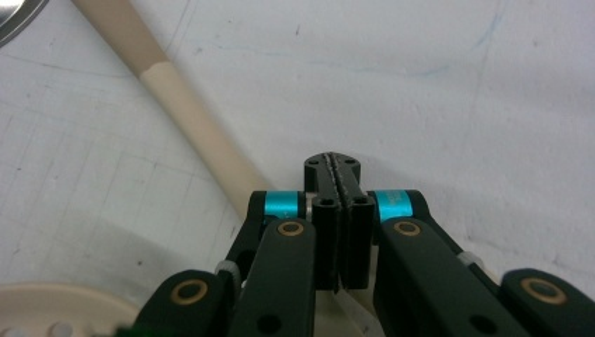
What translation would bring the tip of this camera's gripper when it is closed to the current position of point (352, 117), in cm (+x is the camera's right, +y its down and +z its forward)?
(1.3, -2.6, 0.7)

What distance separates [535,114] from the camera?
0.105 m

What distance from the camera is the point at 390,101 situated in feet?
0.384

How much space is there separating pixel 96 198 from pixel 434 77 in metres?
0.155

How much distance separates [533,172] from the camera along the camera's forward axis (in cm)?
10.2

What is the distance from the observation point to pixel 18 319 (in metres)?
0.137

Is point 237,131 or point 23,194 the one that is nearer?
point 237,131

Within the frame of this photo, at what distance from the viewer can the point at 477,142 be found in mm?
108

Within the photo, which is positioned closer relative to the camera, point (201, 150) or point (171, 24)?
point (201, 150)

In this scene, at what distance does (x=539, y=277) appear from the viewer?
56 millimetres

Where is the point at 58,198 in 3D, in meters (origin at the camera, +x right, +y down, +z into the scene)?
(-0.115, 0.015, 0.145)

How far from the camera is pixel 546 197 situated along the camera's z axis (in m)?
0.100

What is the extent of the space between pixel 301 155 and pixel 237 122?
32 mm

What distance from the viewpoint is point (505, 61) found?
110 millimetres

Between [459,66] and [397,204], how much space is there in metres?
0.068

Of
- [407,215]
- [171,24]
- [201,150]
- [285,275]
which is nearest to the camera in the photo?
[285,275]

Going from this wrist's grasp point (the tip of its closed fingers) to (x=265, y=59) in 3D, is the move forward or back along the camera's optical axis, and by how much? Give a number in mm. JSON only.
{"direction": "forward", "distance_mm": 20}

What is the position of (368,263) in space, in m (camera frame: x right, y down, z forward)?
(0.018, 0.024, 0.078)

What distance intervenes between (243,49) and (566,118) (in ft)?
0.412

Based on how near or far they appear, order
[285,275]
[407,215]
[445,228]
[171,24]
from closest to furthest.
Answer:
[285,275] → [407,215] → [445,228] → [171,24]

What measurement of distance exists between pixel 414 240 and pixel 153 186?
113mm

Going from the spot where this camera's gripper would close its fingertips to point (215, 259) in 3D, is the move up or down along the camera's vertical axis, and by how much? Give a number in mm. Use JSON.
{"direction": "down", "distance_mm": 30}

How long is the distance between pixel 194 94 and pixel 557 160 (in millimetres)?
142

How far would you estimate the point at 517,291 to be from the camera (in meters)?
0.053

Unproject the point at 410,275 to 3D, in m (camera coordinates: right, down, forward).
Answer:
(0.021, 0.020, 0.056)

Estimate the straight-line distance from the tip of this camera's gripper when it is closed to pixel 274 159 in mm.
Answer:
24
